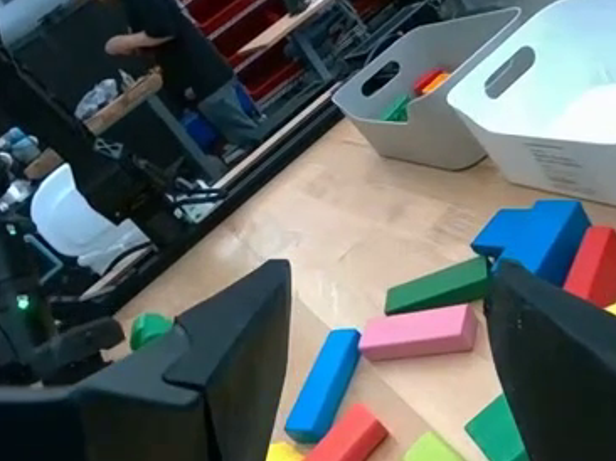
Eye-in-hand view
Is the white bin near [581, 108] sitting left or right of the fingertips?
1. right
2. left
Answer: 1.
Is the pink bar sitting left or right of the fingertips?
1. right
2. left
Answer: 1.
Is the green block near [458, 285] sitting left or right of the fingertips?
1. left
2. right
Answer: 2.
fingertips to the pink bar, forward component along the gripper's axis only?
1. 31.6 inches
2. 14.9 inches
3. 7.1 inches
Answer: 3.
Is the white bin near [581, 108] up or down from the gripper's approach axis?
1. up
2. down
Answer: 2.
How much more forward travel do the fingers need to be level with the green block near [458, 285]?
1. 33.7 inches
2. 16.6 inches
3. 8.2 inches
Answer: 3.
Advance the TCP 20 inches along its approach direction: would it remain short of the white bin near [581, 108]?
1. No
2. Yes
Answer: 1.
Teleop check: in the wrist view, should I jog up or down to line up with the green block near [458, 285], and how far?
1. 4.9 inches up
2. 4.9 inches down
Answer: 2.
